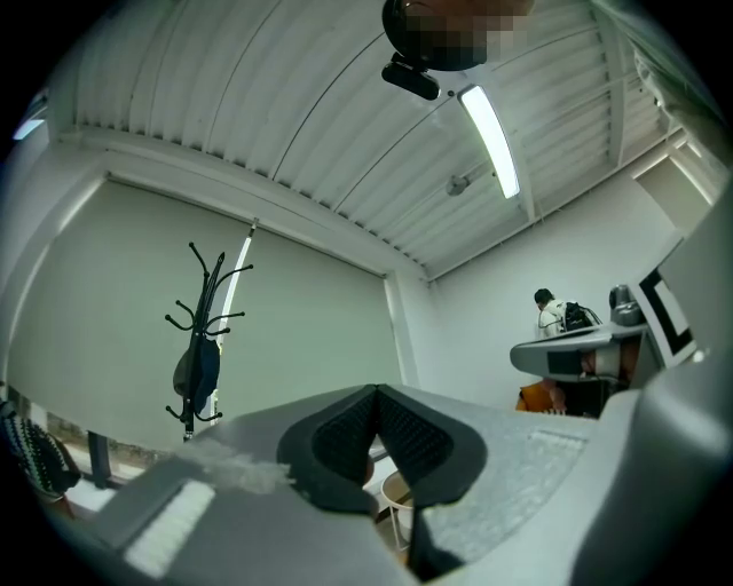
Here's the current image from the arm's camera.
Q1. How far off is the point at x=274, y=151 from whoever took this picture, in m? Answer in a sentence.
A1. It's about 1.12 m away.

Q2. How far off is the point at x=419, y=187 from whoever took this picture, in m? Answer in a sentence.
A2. It's about 1.62 m away.

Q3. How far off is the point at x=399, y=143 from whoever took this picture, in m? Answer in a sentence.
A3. It's about 1.21 m away.

